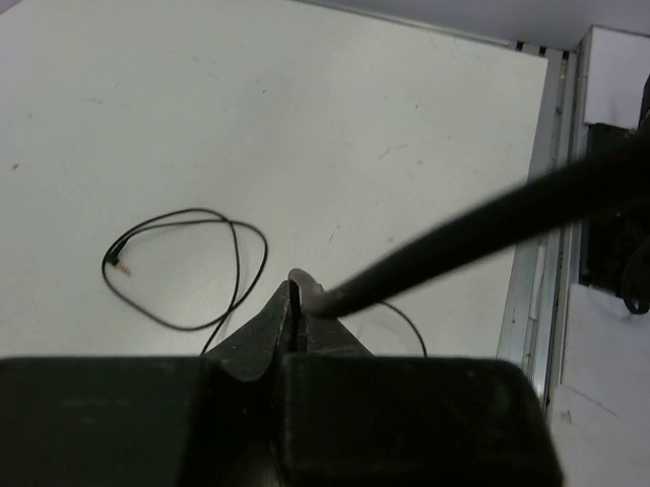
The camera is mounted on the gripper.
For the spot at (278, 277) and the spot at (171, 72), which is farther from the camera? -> the spot at (171, 72)
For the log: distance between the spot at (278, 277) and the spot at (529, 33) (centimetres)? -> 49.5 cm
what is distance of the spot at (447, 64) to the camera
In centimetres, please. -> 48.7 cm
